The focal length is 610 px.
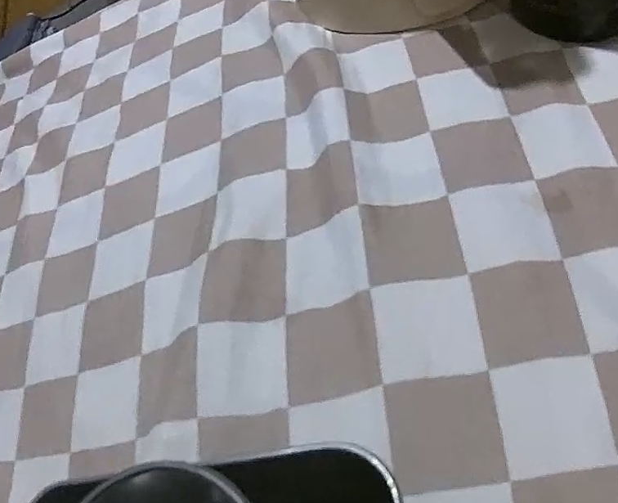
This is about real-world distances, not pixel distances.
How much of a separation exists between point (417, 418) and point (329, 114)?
0.158 metres

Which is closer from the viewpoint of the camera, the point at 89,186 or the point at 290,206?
the point at 290,206

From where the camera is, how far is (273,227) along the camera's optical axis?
10.98 inches

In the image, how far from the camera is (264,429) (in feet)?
0.723

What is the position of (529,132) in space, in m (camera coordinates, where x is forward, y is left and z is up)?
(0.244, -0.092, 0.053)

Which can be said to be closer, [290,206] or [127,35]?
[290,206]

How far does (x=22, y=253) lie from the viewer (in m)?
0.350

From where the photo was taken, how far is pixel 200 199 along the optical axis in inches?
12.25

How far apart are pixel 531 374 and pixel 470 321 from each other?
0.097 ft

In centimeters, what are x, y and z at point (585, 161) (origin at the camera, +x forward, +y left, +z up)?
(22.7, -11.0, 4.0)

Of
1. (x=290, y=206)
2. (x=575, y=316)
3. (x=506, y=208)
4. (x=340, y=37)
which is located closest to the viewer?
(x=575, y=316)

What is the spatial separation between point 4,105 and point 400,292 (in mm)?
426

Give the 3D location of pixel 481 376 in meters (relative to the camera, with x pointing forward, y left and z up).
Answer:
(0.195, -0.058, -0.040)

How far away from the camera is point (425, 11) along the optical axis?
0.981 feet

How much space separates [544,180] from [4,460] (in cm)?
28.1

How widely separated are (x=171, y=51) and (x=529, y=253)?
304 mm

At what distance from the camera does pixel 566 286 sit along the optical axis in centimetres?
20.1

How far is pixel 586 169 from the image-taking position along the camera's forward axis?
22.4cm

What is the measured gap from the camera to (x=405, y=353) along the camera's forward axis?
0.688ft

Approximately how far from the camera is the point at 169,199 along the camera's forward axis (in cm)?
32.1

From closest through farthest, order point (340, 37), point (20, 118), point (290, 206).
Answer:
point (290, 206) → point (340, 37) → point (20, 118)

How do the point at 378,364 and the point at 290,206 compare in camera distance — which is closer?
the point at 378,364

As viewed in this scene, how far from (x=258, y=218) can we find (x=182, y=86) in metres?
0.144
